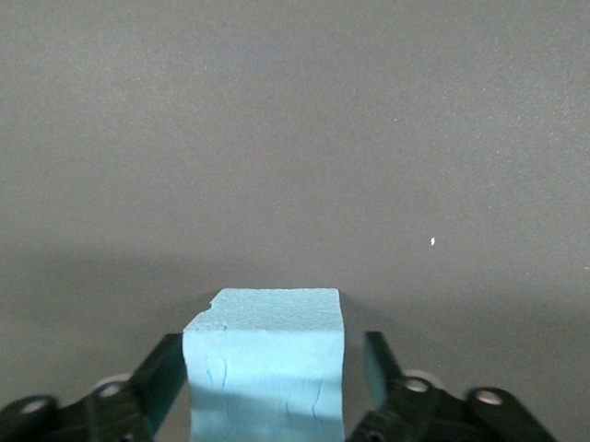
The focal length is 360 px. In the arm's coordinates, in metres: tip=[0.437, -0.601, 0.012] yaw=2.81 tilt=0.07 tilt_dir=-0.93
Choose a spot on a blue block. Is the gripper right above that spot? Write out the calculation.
Blue block: pixel (265, 368)
Going straight down, the gripper lands at: (275, 359)
Gap right in the picture: about 0.001 m
Gap up in the picture: about 0.012 m, after correcting for the viewing angle (in raw pixels, the point is below the landing spot)
Picture right, in the arm's axes = (cos(yaw), sin(yaw)) = (cos(2.81), sin(2.81)) = (-0.946, 0.326)
Picture up, in the arm's axes = (-sin(yaw), cos(yaw)) = (-0.326, -0.946)
Move = gap right * picture right + gap up * picture up = 0.001 * (-0.946, 0.326) + 0.012 * (-0.326, -0.946) = (-0.005, -0.011) m
Target = tip + move = (0.437, -0.601) + (-0.005, -0.011) = (0.432, -0.612) m
Length of the move = sqrt((-0.005)^2 + (-0.011)^2) = 0.012 m
Lined up (within 0.02 m)? 0.012 < 0.02, so yes
